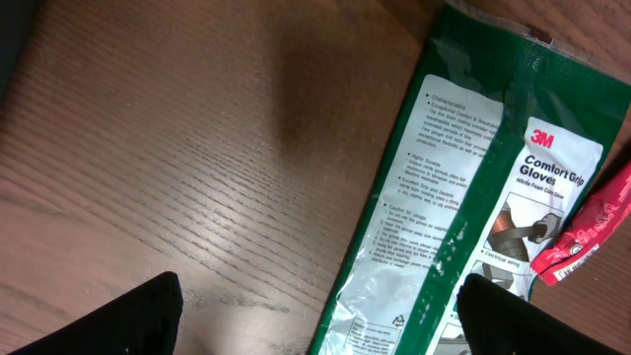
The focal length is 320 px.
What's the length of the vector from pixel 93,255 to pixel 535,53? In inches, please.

11.8 inches.

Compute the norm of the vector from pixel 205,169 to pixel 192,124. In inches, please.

1.1 inches.

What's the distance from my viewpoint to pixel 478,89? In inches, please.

7.3 inches.

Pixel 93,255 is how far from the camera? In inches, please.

8.0 inches.

